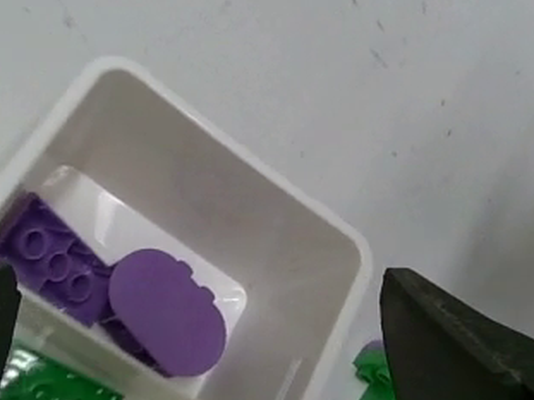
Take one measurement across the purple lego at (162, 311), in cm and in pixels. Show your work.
Physical size ≈ 6.1 cm
Edge pixels: (110, 279), (223, 348)
Size in pixels = √((223 − 110)² + (348 − 279)²) = 132 px
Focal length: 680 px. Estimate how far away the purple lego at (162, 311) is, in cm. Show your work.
Depth = focal length × physical size / size in pixels = 680 × 6.1 / 132 = 31.4 cm
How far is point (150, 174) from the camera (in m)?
0.311
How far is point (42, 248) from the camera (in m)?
0.287
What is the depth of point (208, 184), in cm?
29.6
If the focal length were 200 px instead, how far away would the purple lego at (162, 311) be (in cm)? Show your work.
Depth = focal length × physical size / size in pixels = 200 × 6.1 / 132 = 9.2 cm
